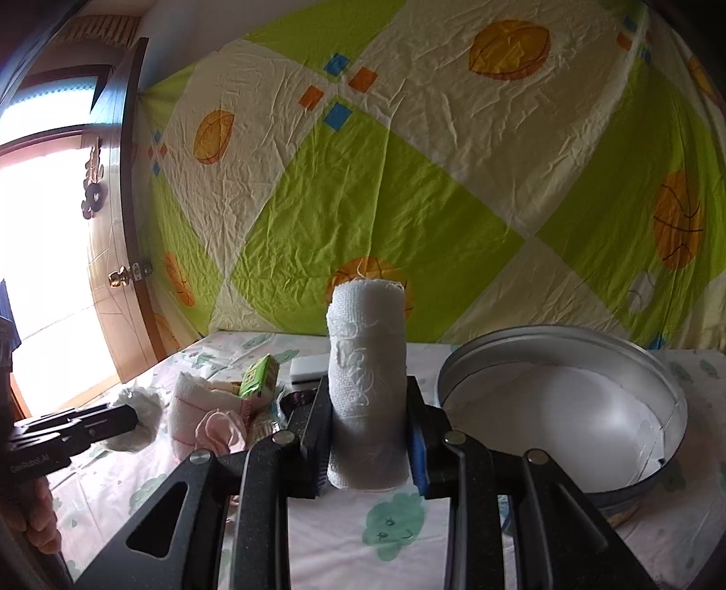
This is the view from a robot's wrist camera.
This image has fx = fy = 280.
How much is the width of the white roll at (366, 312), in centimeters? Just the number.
2.8
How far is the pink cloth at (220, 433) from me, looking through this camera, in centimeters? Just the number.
23.5
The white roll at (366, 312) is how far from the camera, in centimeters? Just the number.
9.8
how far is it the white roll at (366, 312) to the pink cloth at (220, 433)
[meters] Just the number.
0.235
